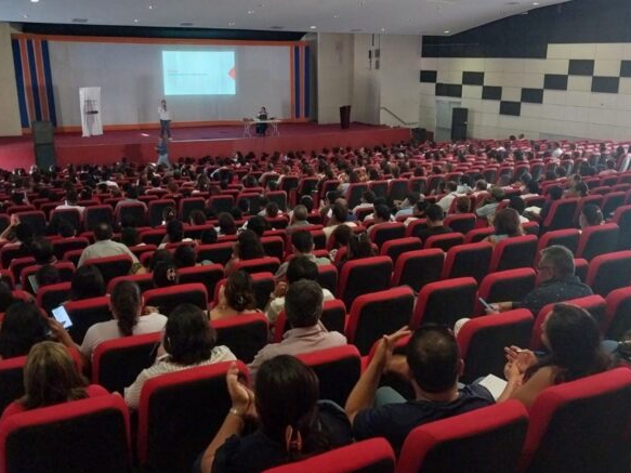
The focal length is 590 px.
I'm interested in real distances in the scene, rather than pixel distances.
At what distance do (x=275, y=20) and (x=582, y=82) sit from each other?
30.0ft

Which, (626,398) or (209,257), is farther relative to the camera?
(209,257)

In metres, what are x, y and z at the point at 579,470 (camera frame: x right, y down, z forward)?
(0.94, 0.83, 2.06)

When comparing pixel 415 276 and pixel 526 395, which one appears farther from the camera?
pixel 415 276

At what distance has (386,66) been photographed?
21.4 meters

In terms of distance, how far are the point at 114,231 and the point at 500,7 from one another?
45.0 feet

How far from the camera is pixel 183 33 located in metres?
19.8

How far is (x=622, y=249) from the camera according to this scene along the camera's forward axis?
6203 mm

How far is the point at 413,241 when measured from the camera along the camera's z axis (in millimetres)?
5116

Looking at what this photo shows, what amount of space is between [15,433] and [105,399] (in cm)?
28

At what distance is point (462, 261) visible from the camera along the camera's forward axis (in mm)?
4566

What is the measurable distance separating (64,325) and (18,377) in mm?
865

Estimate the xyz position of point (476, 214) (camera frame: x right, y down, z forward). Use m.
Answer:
(1.94, -0.26, 7.03)

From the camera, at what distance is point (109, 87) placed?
1957 centimetres

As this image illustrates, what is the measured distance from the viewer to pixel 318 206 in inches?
398

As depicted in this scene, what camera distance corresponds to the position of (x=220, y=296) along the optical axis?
3625 millimetres

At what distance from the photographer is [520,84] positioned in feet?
62.6

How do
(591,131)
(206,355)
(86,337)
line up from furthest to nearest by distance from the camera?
1. (591,131)
2. (86,337)
3. (206,355)

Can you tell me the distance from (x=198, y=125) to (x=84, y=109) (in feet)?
13.8

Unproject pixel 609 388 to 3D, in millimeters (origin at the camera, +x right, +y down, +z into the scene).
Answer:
(975, 502, 1918)

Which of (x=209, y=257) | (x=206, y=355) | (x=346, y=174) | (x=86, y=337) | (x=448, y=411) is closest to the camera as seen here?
(x=448, y=411)

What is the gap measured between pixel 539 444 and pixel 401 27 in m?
18.7

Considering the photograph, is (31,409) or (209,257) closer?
(31,409)
